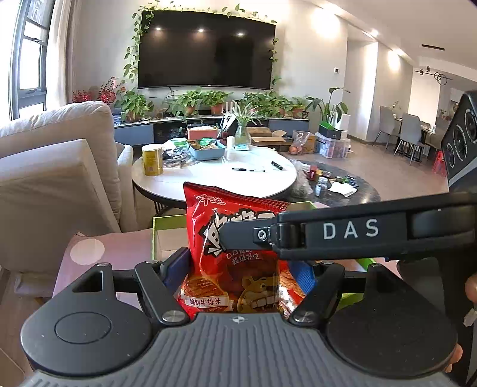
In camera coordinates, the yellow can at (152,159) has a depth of 0.812 metres.
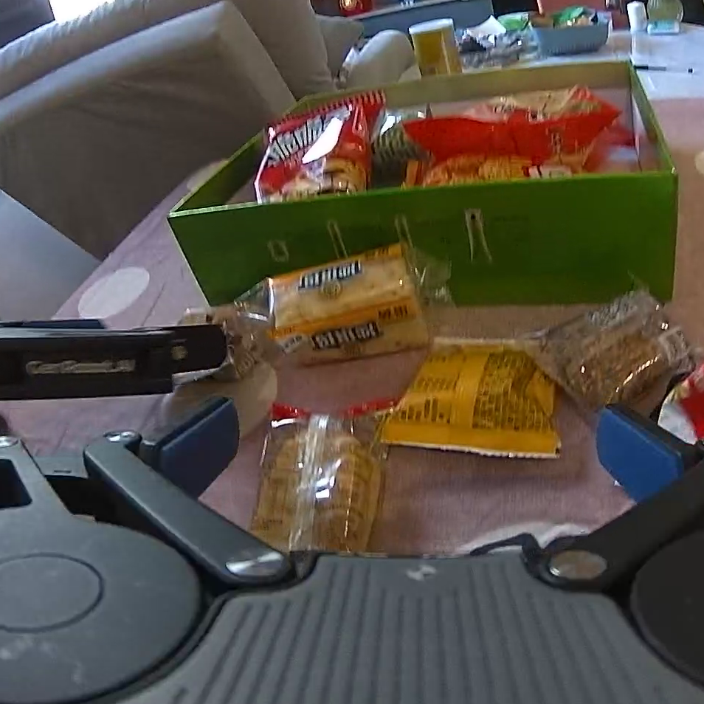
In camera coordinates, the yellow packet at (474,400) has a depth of 0.197 metres.
